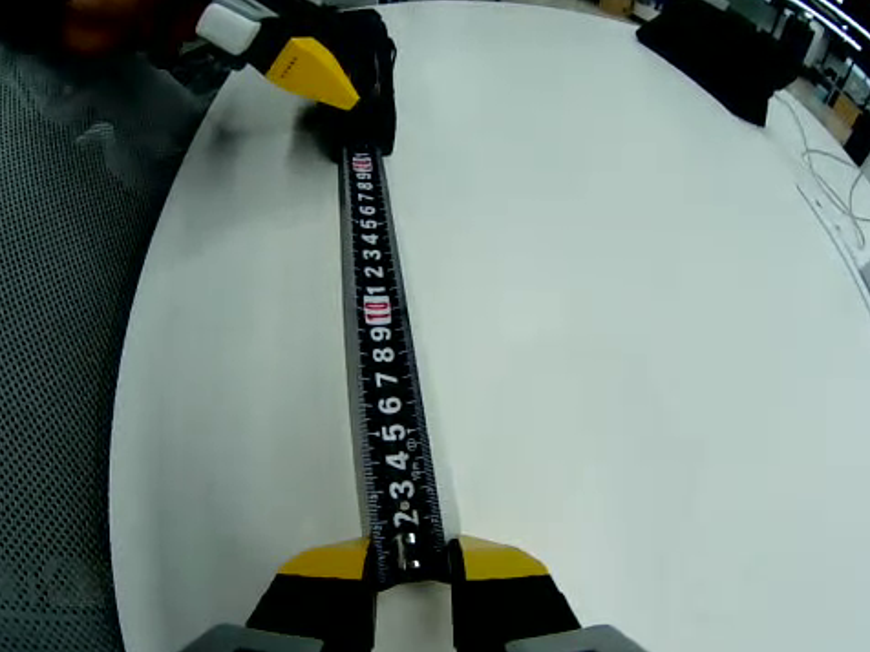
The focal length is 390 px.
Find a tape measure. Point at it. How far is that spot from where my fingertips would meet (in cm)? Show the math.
Where the fingertips would meet: pixel (412, 535), depth ≈ 12.5 cm
Tape measure: pixel (393, 452), depth ≈ 12.1 cm
Ahead = object depth - fingertip depth = 12.1 - 12.5 = -0.4 cm
Right of the fingertips ≈ -0.6 cm
Down from the fingertips ≈ -3.2 cm
Straight-line distance = sqrt(ahead^2 + right^2 + down^2) = sqrt((-0.4)^2 + (-0.6)^2 + (-3.2)^2) = 3.3 cm
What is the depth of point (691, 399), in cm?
14.0
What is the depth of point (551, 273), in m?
0.170
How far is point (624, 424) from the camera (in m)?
0.138
